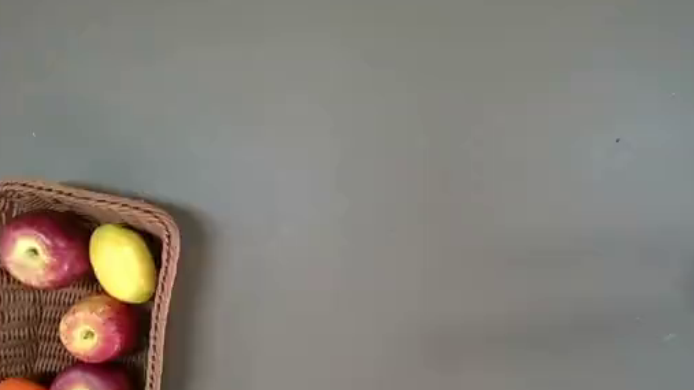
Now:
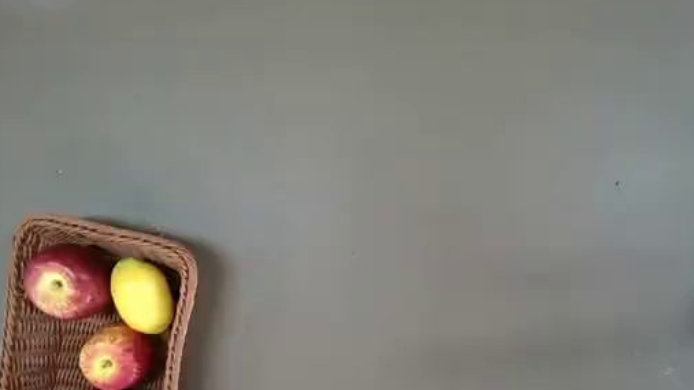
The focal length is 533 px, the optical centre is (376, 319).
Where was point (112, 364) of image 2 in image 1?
[94, 335]
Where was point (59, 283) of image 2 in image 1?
[35, 251]
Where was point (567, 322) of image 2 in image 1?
[565, 286]
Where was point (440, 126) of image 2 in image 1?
[432, 81]
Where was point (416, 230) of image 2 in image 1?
[408, 192]
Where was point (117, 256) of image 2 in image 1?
[95, 222]
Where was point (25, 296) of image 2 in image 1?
[0, 265]
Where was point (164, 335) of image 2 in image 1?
[148, 305]
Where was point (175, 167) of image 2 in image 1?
[155, 128]
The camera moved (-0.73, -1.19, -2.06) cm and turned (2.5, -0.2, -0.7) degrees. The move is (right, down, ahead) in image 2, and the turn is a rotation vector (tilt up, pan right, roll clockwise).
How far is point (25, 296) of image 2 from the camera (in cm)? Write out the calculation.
Same point in image 1: (0, 265)
Lens distortion: small
With the camera's turn undone = (0, 265) rotated by (-2.5, 0.2, 0.7) degrees = (5, 284)
Shift in x = 5 - 25 = -20 px
Pixels from centre = 5 - 376 = -371 px
Depth = (focal length * move right - pixels from centre * move ahead) / shift = (533 * (-0.73) - (-371) * (-2.06)) / (-20) = (-389.09 - 764.26) / (-20) = -1153.35 / (-20) = 57.7 cm
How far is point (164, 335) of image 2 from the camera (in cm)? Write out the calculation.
Same point in image 1: (148, 305)
Lens distortion: small
With the camera's turn undone = (148, 305) rotated by (-2.5, 0.2, 0.7) degrees = (150, 325)
Shift in x = 150 - 164 = -14 px
Pixels from centre = 150 - 376 = -226 px
Depth = (focal length * move right - pixels from centre * move ahead) / shift = (533 * (-0.73) - (-226) * (-2.06)) / (-14) = (-389.09 - 465.56) / (-14) = -854.65 / (-14) = 61.0 cm
